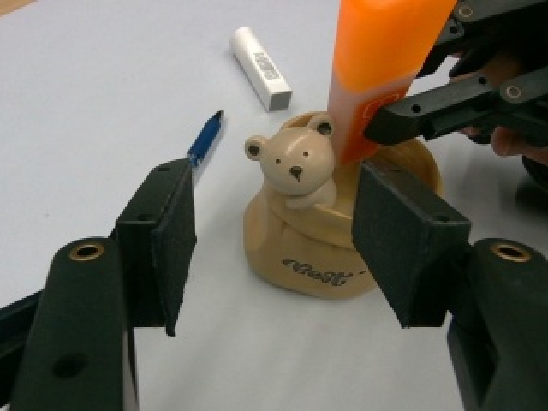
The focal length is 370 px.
Prompt: Which is further off, the pen or the highlighter?
Response: the pen

Prompt: Give me the width of the white stick, please.
Response: 0.024 meters

Prompt: I'm trying to tell which is farther from the camera, the holder or the white stick.
Response: the white stick

Prompt: How far is the holder at [305, 226] to the highlighter at [377, 59]?
Response: 0.073 meters

